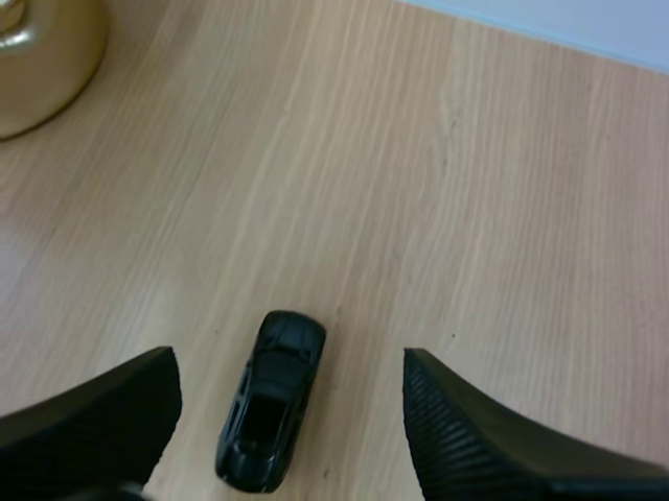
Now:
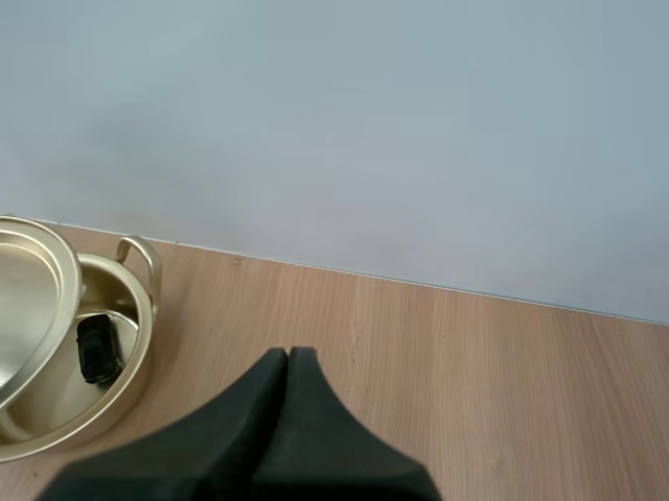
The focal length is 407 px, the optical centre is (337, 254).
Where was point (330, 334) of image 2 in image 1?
[405, 111]
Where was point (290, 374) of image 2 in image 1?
on the gripper
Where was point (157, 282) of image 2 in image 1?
out of view
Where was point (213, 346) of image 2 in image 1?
[188, 107]
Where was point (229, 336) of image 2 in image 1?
[218, 94]
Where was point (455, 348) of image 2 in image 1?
[625, 161]
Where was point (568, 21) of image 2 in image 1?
out of view
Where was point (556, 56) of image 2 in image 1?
out of view
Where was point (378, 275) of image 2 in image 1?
[499, 18]
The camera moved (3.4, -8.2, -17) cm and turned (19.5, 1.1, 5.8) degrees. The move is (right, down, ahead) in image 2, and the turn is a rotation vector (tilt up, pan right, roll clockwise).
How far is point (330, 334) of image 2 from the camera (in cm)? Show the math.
Same point in image 1: (405, 111)
Lens distortion: small
With the camera's turn undone = (405, 111) rotated by (-19.5, -1.1, -5.8) degrees = (386, 250)
Disparity in y = 250 - 334 = -84 px
Pixels from centre = 250 - 254 = -4 px
Depth = (focal length * move down - pixels from centre * move ahead) / disparity = (407 * (-8.2) - (-4) * (-17)) / (-84) = (-3337.4 - 68) / (-84) = -3405.4 / (-84) = 40.5 cm
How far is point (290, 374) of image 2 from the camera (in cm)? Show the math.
Same point in image 1: it moves with the camera, so can't triangulate
Estimated depth: about 10.2 cm
